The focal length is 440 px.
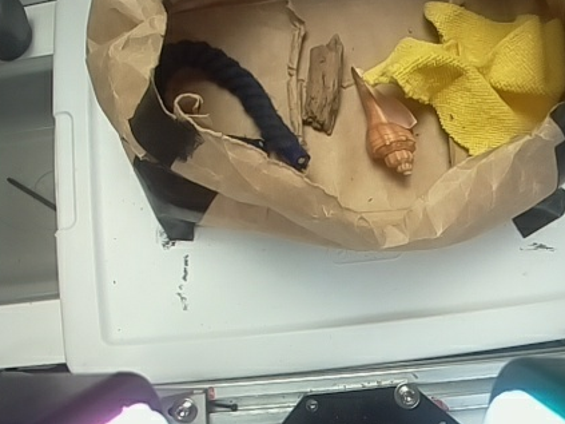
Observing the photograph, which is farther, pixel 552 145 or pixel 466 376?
pixel 466 376

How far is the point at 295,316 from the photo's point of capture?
0.29 meters

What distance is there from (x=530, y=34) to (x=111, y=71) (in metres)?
0.24

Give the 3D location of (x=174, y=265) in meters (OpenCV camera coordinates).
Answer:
(-0.074, 0.036, 0.305)

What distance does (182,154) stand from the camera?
19.6 cm

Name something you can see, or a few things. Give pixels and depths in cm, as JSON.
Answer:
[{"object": "seashell", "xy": [389, 134], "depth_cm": 27.8}, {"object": "yellow cloth", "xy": [493, 78], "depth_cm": 26.5}]

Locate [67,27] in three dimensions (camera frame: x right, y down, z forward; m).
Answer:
(-0.168, -0.144, 0.351)

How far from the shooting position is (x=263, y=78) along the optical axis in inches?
12.39

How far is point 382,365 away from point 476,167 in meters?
0.15

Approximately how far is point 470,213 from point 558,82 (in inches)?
5.15

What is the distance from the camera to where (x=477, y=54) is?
28.3 centimetres

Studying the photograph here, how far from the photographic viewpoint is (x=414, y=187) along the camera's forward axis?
0.29 m

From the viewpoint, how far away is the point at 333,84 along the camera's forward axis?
304mm

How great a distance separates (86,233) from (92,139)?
6.8 centimetres

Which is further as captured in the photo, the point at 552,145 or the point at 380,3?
the point at 380,3

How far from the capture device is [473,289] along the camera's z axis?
0.933 ft

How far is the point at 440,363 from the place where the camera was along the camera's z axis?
27.9 centimetres
